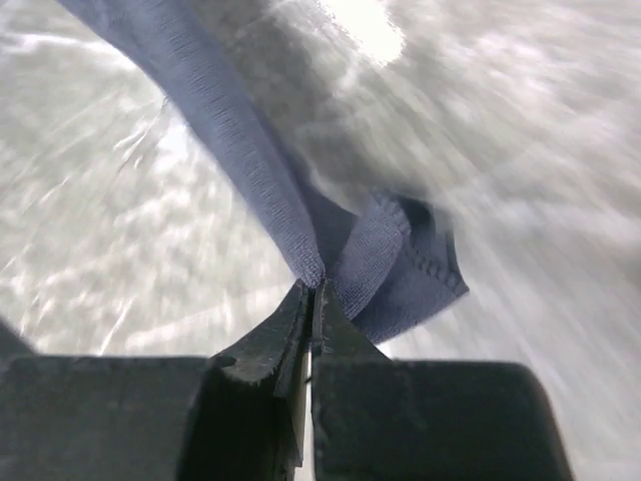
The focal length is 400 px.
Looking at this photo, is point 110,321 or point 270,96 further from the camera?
point 110,321

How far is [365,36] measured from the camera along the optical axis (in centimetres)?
24.2

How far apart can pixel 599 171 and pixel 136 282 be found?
0.359m

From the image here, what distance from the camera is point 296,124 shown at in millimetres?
269

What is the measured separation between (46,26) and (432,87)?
286 mm

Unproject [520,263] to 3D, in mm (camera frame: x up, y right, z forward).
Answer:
(-16, 128, 261)

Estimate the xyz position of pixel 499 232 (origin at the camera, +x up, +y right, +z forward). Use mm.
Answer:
(4, 113, 259)

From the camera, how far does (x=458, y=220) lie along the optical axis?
263 mm

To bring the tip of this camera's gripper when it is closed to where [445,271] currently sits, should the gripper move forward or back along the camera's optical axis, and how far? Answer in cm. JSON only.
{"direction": "forward", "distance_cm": 11.5}

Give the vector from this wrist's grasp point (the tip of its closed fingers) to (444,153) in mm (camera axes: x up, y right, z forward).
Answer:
(73, 79, 103)

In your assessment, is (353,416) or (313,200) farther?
(313,200)

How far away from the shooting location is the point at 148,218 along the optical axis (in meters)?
0.322

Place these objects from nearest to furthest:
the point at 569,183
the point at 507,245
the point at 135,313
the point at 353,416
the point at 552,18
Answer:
1. the point at 353,416
2. the point at 552,18
3. the point at 569,183
4. the point at 507,245
5. the point at 135,313

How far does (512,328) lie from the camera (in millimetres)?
276

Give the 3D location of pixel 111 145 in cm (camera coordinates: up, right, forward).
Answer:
(7.3, -17.2, 30.9)

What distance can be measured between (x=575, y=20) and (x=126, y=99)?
29.9cm

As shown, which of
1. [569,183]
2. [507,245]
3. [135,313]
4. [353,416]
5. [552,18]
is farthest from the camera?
[135,313]

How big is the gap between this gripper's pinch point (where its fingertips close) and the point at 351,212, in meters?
0.134

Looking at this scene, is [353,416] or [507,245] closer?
[353,416]

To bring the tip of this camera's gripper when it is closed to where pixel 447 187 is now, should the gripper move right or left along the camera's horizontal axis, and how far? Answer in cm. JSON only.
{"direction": "right", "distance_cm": 8.3}

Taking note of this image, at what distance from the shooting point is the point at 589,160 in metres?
0.233

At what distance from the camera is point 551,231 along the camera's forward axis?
9.86 inches

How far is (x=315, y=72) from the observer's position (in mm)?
255

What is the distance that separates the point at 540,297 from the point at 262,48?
0.817 ft

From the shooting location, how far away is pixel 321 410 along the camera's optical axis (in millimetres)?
31

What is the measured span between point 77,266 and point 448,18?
361mm

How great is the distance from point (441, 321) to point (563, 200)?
0.114 metres
